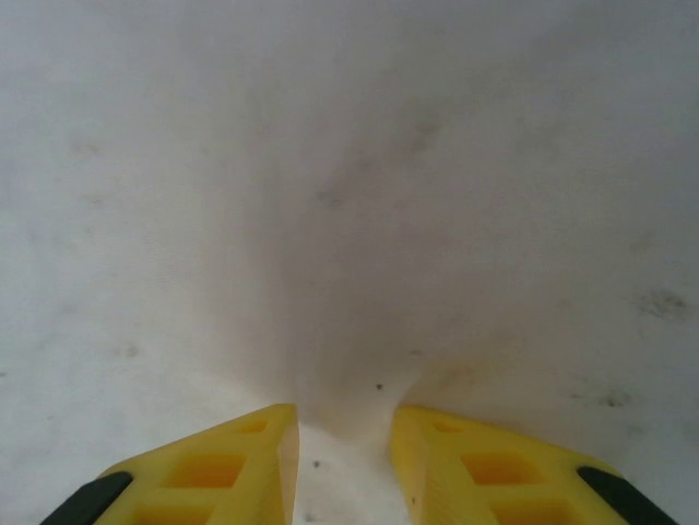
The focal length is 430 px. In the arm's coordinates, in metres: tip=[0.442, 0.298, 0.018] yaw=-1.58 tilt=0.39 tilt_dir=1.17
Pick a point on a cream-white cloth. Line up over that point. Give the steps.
Cream-white cloth: at (347, 210)
Spot straight below the gripper: (355, 417)
Offset right in the image ≈ 0.000 m
Offset up in the image ≈ 0.047 m
Image right, in the arm's axes = (cos(yaw), sin(yaw)) = (cos(-1.58), sin(-1.58)) = (-0.009, -1.000)
Image up, in the arm's axes = (-sin(yaw), cos(yaw)) = (1.000, -0.009)
Move = offset right × image right + offset up × image up = 0.000 × (-0.009, -1.000) + 0.047 × (1.000, -0.009) = (0.047, 0.000) m
Goal = tip + move = (0.442, 0.298) + (0.047, 0.000) = (0.489, 0.298) m
Length of the move = √(0.047² + 0.000²) = 0.047 m
Already lined up (within 0.02 m)? 0.047 ≥ 0.02, so no
